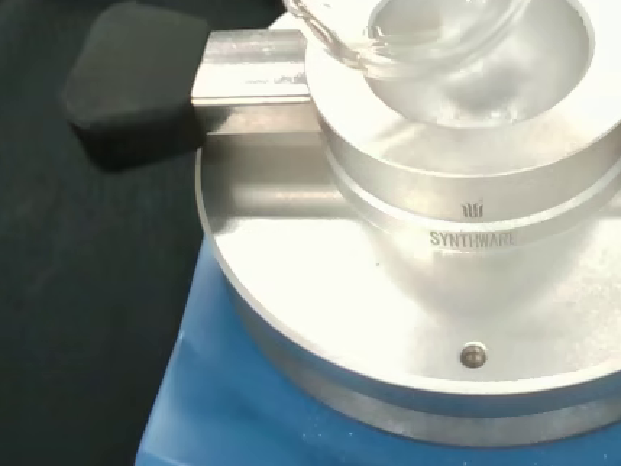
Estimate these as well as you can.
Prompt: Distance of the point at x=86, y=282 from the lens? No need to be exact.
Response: 13 inches

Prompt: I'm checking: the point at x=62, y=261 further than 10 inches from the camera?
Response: yep

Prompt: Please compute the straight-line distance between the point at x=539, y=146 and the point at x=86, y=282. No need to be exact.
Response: 8 inches

